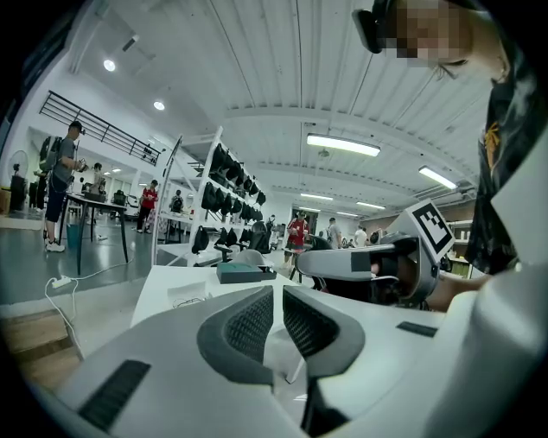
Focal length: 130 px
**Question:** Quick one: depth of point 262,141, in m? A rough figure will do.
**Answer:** 2.61 m

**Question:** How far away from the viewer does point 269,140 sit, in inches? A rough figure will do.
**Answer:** 100 in

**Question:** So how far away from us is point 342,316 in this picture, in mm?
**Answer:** 60 mm

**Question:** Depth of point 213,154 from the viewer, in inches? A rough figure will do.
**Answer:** 45 in

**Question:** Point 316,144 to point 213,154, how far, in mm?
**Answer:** 1587 mm

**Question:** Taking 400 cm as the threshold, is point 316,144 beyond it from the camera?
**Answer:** no

